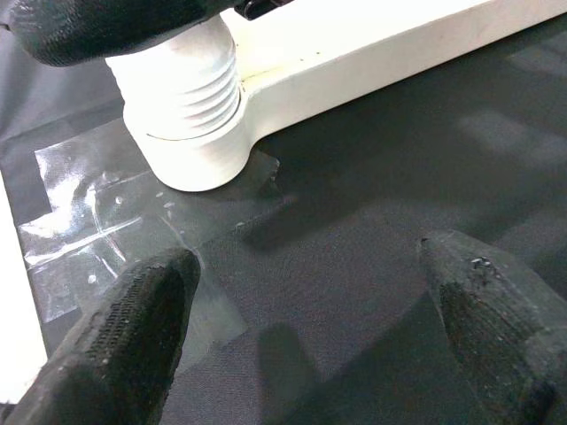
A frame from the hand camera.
point 327,274 range from camera (cm): 16.8
farther target (point 544,114, point 240,352): point 544,114
depth to point 38,282 (cm): 16.7
